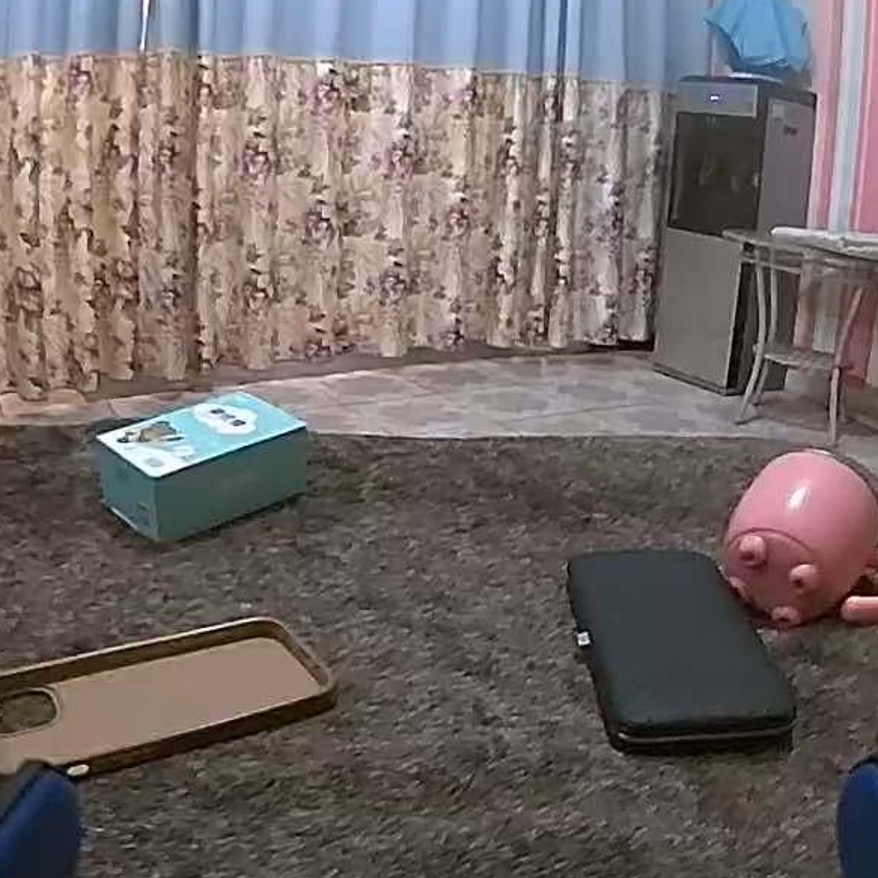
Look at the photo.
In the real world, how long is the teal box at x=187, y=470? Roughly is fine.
5 in
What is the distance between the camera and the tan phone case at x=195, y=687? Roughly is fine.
15 in
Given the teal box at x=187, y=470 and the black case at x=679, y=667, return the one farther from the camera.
the teal box
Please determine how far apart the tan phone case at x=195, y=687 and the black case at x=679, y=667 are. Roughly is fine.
8 in
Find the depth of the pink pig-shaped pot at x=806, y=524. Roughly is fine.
17 in
